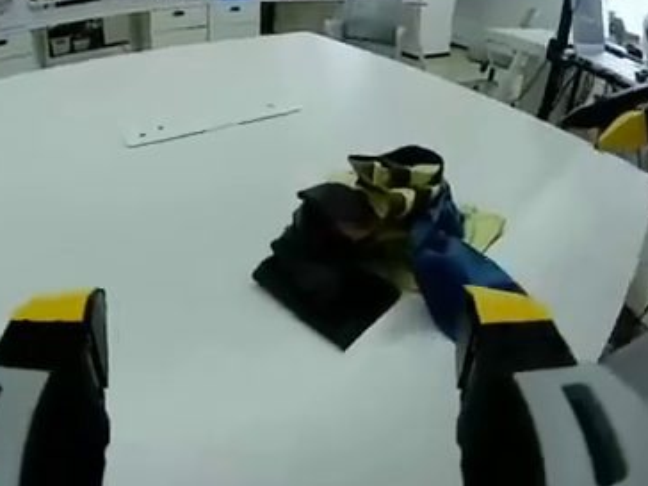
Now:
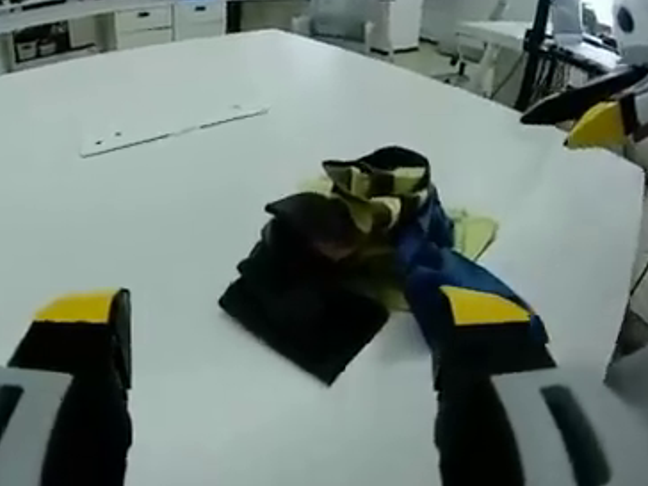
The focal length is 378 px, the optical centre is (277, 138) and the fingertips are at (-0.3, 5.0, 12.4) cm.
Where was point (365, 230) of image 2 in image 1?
[382, 215]
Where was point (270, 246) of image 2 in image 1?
[300, 227]
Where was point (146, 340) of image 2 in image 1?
[175, 315]
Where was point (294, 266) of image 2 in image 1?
[319, 244]
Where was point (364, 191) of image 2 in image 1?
[383, 182]
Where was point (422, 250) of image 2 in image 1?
[431, 236]
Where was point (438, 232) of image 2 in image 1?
[448, 223]
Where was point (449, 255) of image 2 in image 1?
[456, 244]
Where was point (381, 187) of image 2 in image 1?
[399, 180]
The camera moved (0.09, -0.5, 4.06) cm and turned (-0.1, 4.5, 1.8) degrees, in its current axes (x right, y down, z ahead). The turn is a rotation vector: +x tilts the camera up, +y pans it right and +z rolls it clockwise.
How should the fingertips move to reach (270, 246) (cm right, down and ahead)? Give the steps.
Match in image 1: (300, 227)
Lens distortion: small
Without the rotation = (300, 227) rotated by (0.1, -4.5, -1.8) degrees = (273, 226)
Shift in y = 226 − 246 = -20 px
Pixels from centre = 226 − 138 = 88 px
Depth = (focal length × move down − pixels from centre × move ahead) / shift = (378 × (-0.5) − 88 × 4.06) / (-20) = (-189 − 357.28) / (-20) = -546.28 / (-20) = 27.3 cm
Right of the camera ≈ -0.5 cm
Down from the camera ≈ 8.0 cm
Offset = (right, down, depth) − fingertips = (-0.5, 8.0, 27.3) − (-0.3, 5.0, 12.4) = (-0.2, 3.0, 14.9) cm
Would closing now pinch that exact spot? no
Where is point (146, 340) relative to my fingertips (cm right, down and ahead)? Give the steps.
Match in image 1: (175, 315)
Lens distortion: too large to triangulate
Depth by eye ≈ 22.1 cm
Right of the camera ≈ -9.0 cm
Down from the camera ≈ 13.9 cm
Offset = (right, down, depth) − fingertips = (-9.0, 13.9, 22.1) − (-0.3, 5.0, 12.4) = (-8.7, 8.9, 9.7) cm
Would closing now pinch that exact spot? no
